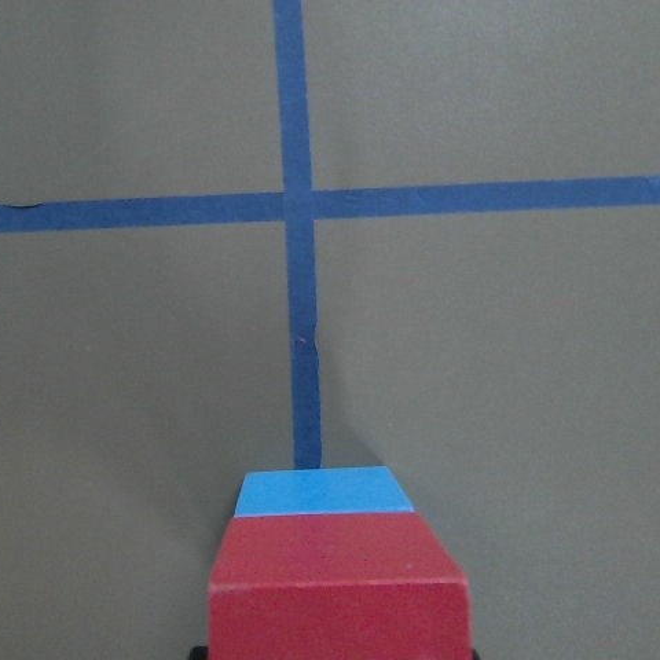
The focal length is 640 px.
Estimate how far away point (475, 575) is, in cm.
22.7
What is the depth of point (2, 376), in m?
0.226
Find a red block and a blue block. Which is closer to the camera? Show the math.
Red block: pixel (347, 585), depth: about 13.8 cm
Blue block: pixel (344, 488), depth: about 20.1 cm
Depths: 13.8 < 20.1
Closer: red block
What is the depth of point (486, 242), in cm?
22.4
